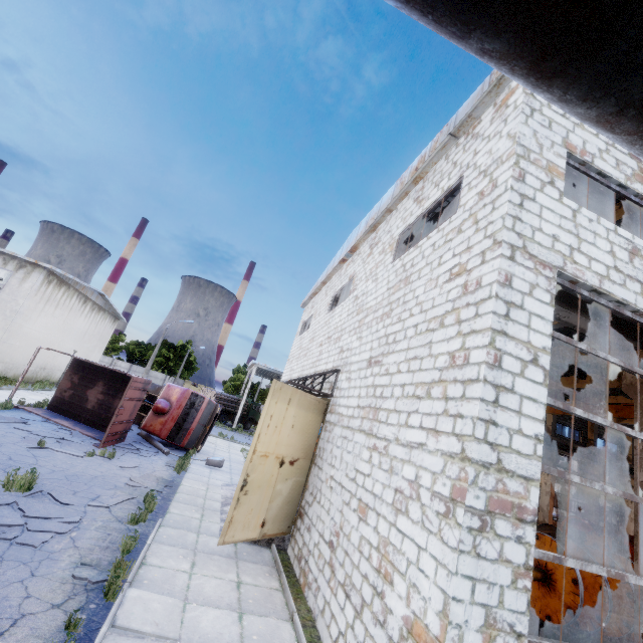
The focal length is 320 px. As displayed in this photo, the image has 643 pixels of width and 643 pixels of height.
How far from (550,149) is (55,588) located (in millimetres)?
11122

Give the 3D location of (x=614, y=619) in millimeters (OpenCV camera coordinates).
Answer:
(7423, 7550, 8148)

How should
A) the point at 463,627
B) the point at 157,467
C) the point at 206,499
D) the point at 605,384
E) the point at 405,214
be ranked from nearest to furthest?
the point at 463,627 < the point at 405,214 < the point at 206,499 < the point at 157,467 < the point at 605,384

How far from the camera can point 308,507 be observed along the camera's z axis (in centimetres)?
868

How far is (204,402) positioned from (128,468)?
262 inches

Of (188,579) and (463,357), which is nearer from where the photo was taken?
(463,357)

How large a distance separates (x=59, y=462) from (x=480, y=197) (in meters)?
14.1

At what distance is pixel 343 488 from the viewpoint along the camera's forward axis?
7.16 m

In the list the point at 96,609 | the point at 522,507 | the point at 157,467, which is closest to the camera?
the point at 522,507

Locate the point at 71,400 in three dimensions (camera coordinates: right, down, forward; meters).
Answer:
(-13.20, 4.17, 17.00)

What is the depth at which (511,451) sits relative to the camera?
424 centimetres

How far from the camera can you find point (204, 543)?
26.5ft

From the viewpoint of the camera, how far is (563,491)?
49375mm

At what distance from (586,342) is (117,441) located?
78.8 feet

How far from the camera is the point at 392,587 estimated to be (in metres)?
4.57

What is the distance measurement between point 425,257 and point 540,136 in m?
2.91

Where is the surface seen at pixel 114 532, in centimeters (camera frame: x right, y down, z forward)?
(-466, 475, 722)

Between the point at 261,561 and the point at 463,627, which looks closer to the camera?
the point at 463,627

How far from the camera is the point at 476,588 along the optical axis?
3721mm

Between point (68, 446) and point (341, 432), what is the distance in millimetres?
11108

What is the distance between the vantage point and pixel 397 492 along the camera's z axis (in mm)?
5246

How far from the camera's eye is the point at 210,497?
1157cm
